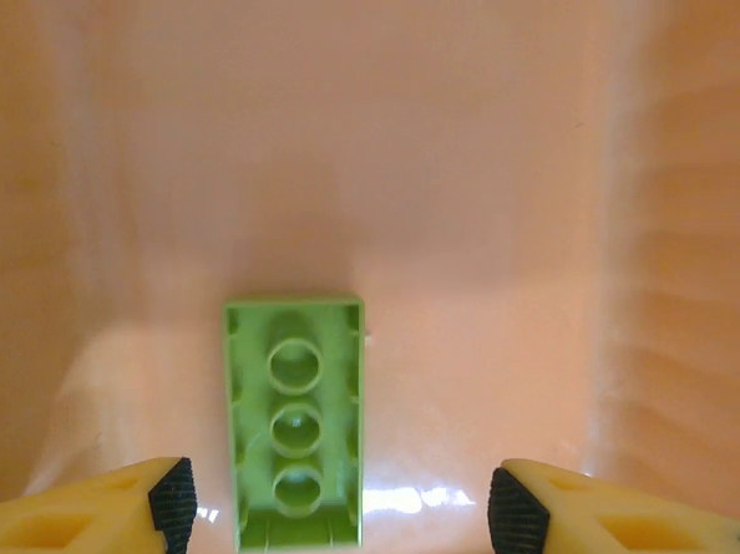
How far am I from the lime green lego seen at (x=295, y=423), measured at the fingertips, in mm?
30

